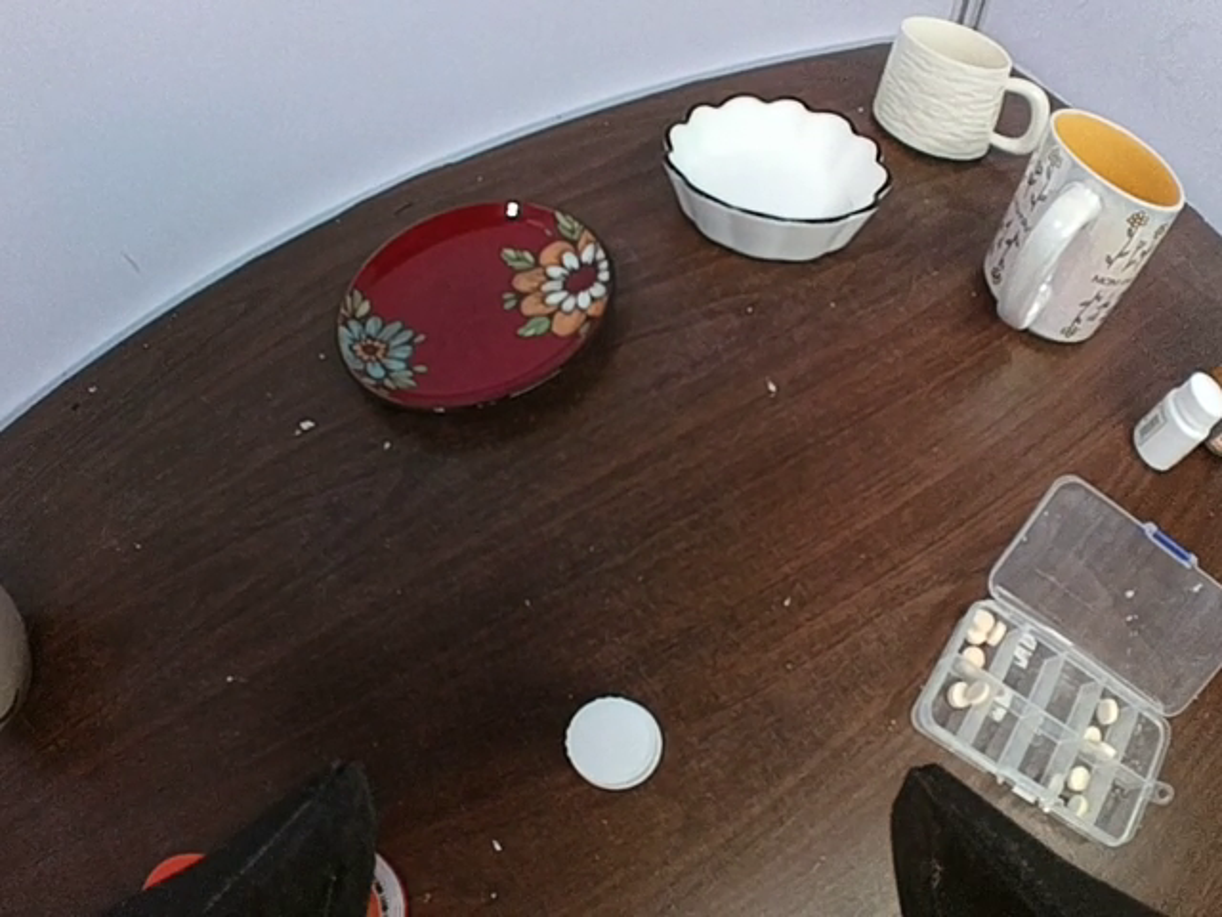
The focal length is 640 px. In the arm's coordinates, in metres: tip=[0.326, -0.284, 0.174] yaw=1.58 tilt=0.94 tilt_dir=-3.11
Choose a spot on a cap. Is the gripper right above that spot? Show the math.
Cap: at (613, 744)
Spot straight below the gripper: (647, 810)
Error right in the picture ~ -0.012 m
Error up in the picture ~ 0.023 m
Picture right, in the arm's axes = (cos(yaw), sin(yaw)) = (cos(1.58), sin(1.58)) = (-0.009, 1.000)
Picture up, in the arm's axes = (-sin(yaw), cos(yaw)) = (-1.000, -0.009)
Move = error right * picture right + error up * picture up = -0.012 * (-0.009, 1.000) + 0.023 * (-1.000, -0.009) = (-0.023, -0.012) m
Target = tip + move = (0.326, -0.284) + (-0.023, -0.012) = (0.303, -0.296) m
Length of the move = sqrt((-0.023)**2 + (-0.012)**2) = 0.026 m
Lined up (within 0.02 m)? 0.026 >= 0.02, so no
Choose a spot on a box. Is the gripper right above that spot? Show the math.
Box: at (1110, 612)
Spot straight below the gripper: (647, 810)
Error right in the picture ~ 0.214 m
Error up in the picture ~ 0.063 m
Picture right, in the arm's axes = (cos(yaw), sin(yaw)) = (cos(1.58), sin(1.58)) = (-0.009, 1.000)
Picture up, in the arm's axes = (-sin(yaw), cos(yaw)) = (-1.000, -0.009)
Move = error right * picture right + error up * picture up = 0.214 * (-0.009, 1.000) + 0.063 * (-1.000, -0.009) = (-0.065, 0.213) m
Target = tip + move = (0.326, -0.284) + (-0.065, 0.213) = (0.261, -0.071) m
Length of the move = sqrt((-0.065)**2 + 0.213**2) = 0.223 m
Lined up (within 0.02 m)? 0.223 >= 0.02, so no
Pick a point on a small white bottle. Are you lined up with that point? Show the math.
Small white bottle: at (1186, 415)
Spot straight below the gripper: (647, 810)
Error right in the picture ~ 0.293 m
Error up in the picture ~ 0.157 m
Picture right, in the arm's axes = (cos(yaw), sin(yaw)) = (cos(1.58), sin(1.58)) = (-0.009, 1.000)
Picture up, in the arm's axes = (-sin(yaw), cos(yaw)) = (-1.000, -0.009)
Move = error right * picture right + error up * picture up = 0.293 * (-0.009, 1.000) + 0.157 * (-1.000, -0.009) = (-0.160, 0.292) m
Target = tip + move = (0.326, -0.284) + (-0.160, 0.292) = (0.166, 0.008) m
Length of the move = sqrt((-0.160)**2 + 0.292**2) = 0.333 m
Lined up (within 0.02 m)? 0.333 >= 0.02, so no
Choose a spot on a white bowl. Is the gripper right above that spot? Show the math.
White bowl: at (778, 180)
Spot straight below the gripper: (647, 810)
Error right in the picture ~ 0.089 m
Error up in the picture ~ 0.362 m
Picture right, in the arm's axes = (cos(yaw), sin(yaw)) = (cos(1.58), sin(1.58)) = (-0.009, 1.000)
Picture up, in the arm's axes = (-sin(yaw), cos(yaw)) = (-1.000, -0.009)
Move = error right * picture right + error up * picture up = 0.089 * (-0.009, 1.000) + 0.362 * (-1.000, -0.009) = (-0.363, 0.086) m
Target = tip + move = (0.326, -0.284) + (-0.363, 0.086) = (-0.037, -0.198) m
Length of the move = sqrt((-0.363)**2 + 0.086**2) = 0.373 m
Lined up (within 0.02 m)? 0.373 >= 0.02, so no
